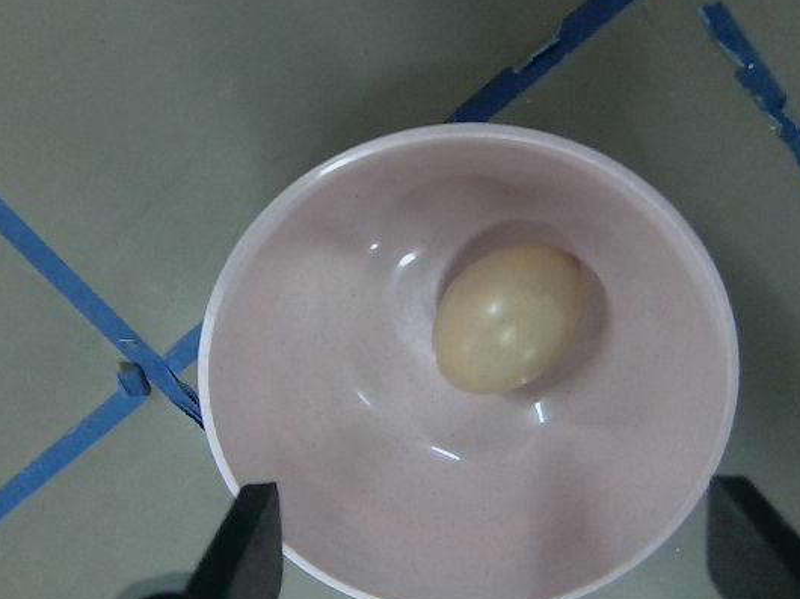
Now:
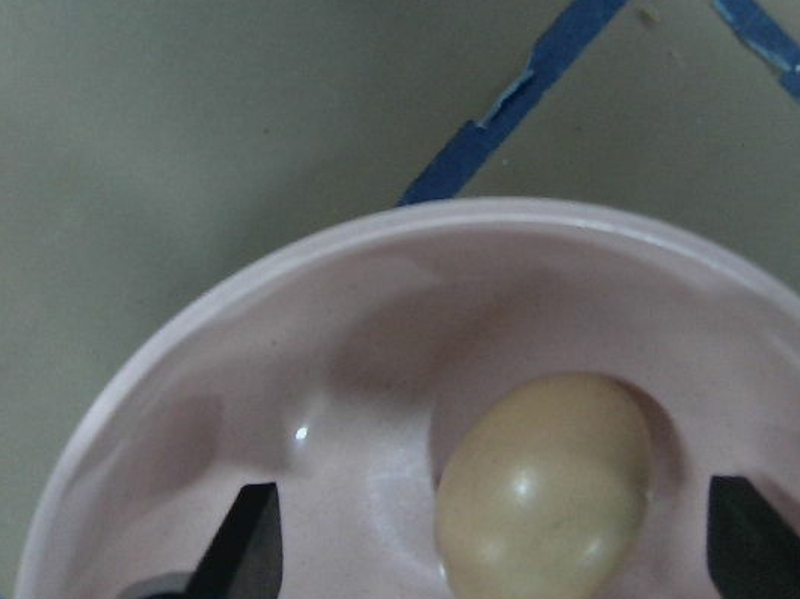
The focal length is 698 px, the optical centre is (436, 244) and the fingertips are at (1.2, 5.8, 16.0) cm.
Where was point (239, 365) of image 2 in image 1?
[335, 203]
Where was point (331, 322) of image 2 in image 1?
[396, 189]
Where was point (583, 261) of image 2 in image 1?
[565, 177]
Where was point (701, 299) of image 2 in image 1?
[639, 214]
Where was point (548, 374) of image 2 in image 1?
[529, 244]
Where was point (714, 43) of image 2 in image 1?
[693, 38]
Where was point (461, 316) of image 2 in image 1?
[481, 198]
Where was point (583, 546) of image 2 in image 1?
[525, 351]
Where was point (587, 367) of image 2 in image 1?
[559, 247]
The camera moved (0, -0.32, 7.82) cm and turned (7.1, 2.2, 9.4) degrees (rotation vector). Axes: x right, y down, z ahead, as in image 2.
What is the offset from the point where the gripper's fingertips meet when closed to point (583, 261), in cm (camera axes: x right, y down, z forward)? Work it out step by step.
Match in image 1: (565, 177)
Lens distortion: small
With the camera's turn undone = (565, 177) rotated by (-7.1, -2.2, -9.4) degrees = (531, 246)
Parallax in x = 531 − 583 = -52 px
Pixels from centre = 531 − 436 = 95 px
Depth = (focal length × move right − pixels from centre × move ahead) ÷ parallax = (698 × 0 − 95 × 7.82) ÷ (-52) = (0 − 742.9) ÷ (-52) = -742.9 ÷ (-52) = 14.3 cm
Right of the camera = (x − centre x) × depth ÷ focal length = (583 − 436) × 14.3 ÷ 698 = 3.0 cm
Down from the camera = (y − centre y) × depth ÷ focal length = (261 − 244) × 14.3 ÷ 698 = 0.3 cm
Offset = (right, down, depth) − fingertips = (3.0, 0.3, 14.3) − (1.2, 5.8, 16.0) = (1.8, -5.5, -1.7) cm
Between the fingers? no
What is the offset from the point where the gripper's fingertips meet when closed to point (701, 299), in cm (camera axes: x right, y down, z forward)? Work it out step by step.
Match in image 1: (639, 214)
Lens distortion: small
With the camera's turn undone = (639, 214) rotated by (-7.1, -2.2, -9.4) degrees = (610, 270)
Parallax in x = 610 − 701 = -91 px
Pixels from centre = 610 − 436 = 174 px
Depth = (focal length × move right − pixels from centre × move ahead) ÷ parallax = (698 × 0 − 174 × 7.82) ÷ (-91) = (0 − 1360.68) ÷ (-91) = -1360.68 ÷ (-91) = 15.0 cm
Right of the camera = (x − centre x) × depth ÷ focal length = (701 − 436) × 15.0 ÷ 698 = 5.7 cm
Down from the camera = (y − centre y) × depth ÷ focal length = (299 − 244) × 15.0 ÷ 698 = 1.2 cm
Offset = (right, down, depth) − fingertips = (5.7, 1.2, 15.0) − (1.2, 5.8, 16.0) = (4.5, -4.6, -1.0) cm
Between the fingers? no
